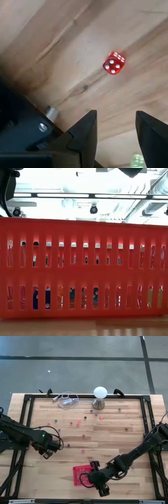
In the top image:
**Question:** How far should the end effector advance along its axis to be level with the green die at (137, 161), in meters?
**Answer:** 0.069 meters

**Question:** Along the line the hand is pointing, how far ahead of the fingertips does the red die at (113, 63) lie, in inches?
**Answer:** 1.4 inches

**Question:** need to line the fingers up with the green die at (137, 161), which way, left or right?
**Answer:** right

